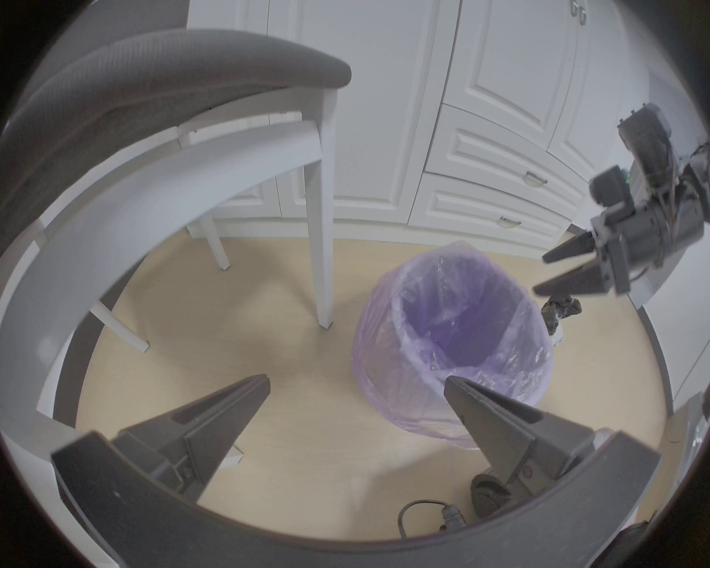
Question: The point at (299, 249) — depth in cm? Answer in a sentence.
Answer: I'd estimate 60.1 cm.

Question: depth from camera for the point at (428, 188)
Measure in cm. Answer in a sentence.
Answer: I'd say 49.8 cm.

Question: Relative to the camera, is the point at (318, 179) farther off than the point at (508, 256)?
Answer: no

